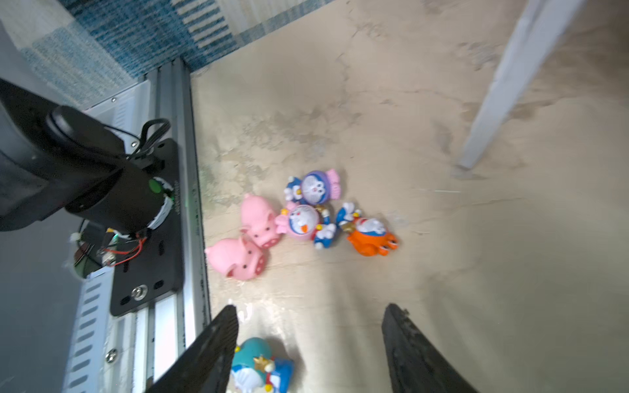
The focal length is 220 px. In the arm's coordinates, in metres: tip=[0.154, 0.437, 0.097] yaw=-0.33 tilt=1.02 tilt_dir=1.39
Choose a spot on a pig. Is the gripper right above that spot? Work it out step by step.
Pig: at (237, 258)
Where the gripper would land: (336, 325)
Error right in the image: about -0.075 m
Error up in the image: about 0.045 m
Image right, in the arm's axes = (cos(yaw), sin(yaw)) = (cos(-0.33), sin(-0.33)) = (0.946, -0.324)
Image up, in the arm's axes = (-sin(yaw), cos(yaw)) = (0.324, 0.946)
Move = error right * image right + error up * image up = -0.075 * (0.946, -0.324) + 0.045 * (0.324, 0.946) = (-0.056, 0.067) m
Goal = tip + move = (0.154, 0.437) + (-0.056, 0.067) = (0.098, 0.504) m
Distance to move = sqrt((-0.056)^2 + 0.067^2) = 0.087 m
Lined up (within 0.02 m)? 0.087 >= 0.02, so no
